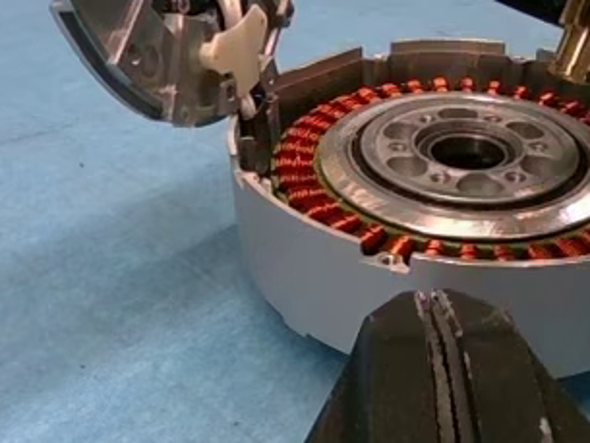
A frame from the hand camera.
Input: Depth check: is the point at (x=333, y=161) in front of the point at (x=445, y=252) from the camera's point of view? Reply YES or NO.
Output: NO.
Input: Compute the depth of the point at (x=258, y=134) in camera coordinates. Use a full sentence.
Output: The distance from the camera to the point at (x=258, y=134) is 15.8 centimeters.
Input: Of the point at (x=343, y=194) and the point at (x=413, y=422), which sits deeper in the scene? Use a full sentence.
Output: Of the point at (x=343, y=194) and the point at (x=413, y=422), the one farther from the camera is the point at (x=343, y=194).
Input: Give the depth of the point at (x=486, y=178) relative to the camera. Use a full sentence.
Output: The image puts the point at (x=486, y=178) at a depth of 14.2 centimeters.
